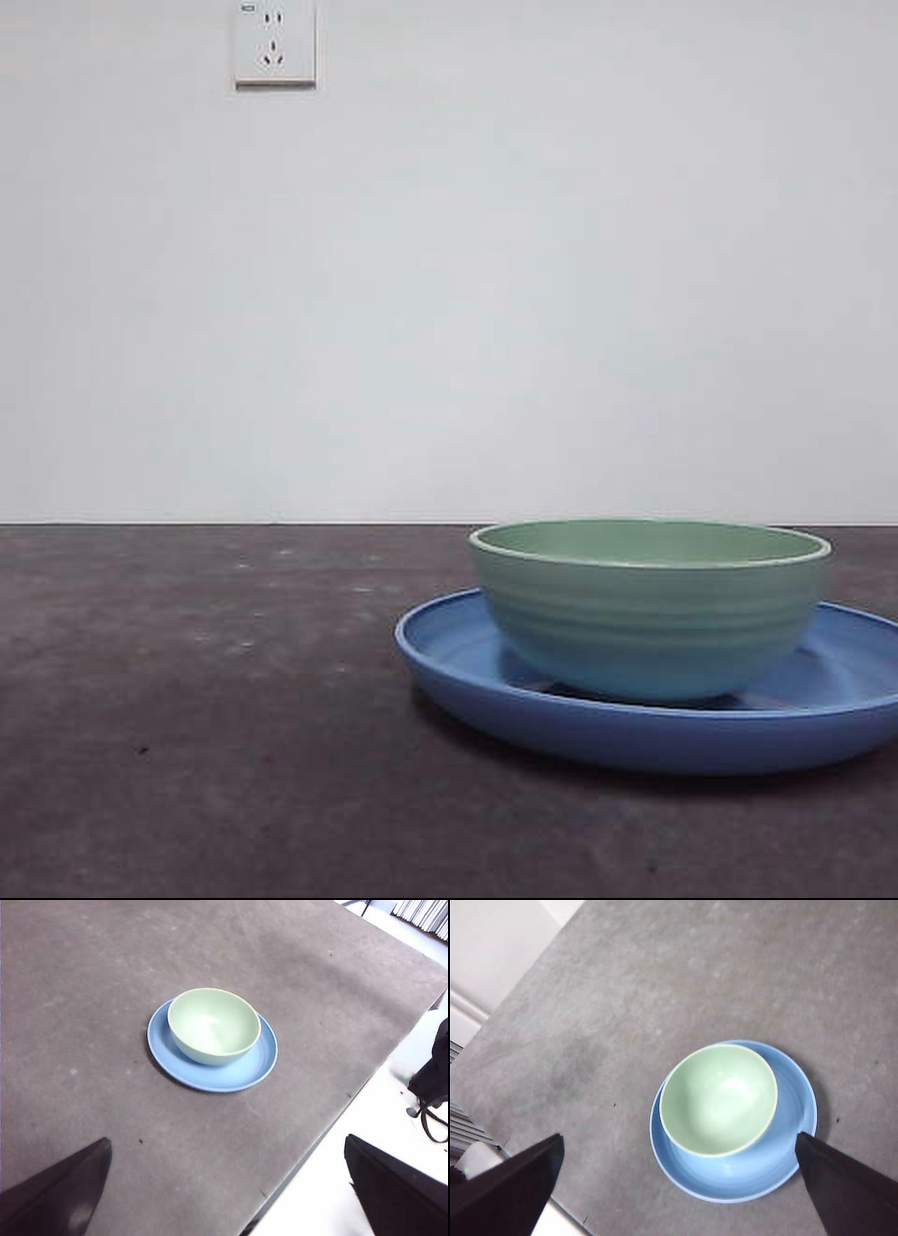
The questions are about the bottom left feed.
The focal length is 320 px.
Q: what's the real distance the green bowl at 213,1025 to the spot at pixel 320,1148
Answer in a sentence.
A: The Euclidean distance from the green bowl at 213,1025 to the spot at pixel 320,1148 measures 0.247 meters.
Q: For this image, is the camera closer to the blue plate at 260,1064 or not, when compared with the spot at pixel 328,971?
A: Yes
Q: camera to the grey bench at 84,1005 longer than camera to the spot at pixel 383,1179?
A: Yes
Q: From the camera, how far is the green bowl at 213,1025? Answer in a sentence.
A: From the viewpoint of this photo, the green bowl at 213,1025 is 0.517 meters away.
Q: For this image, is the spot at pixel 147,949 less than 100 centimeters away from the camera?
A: Yes
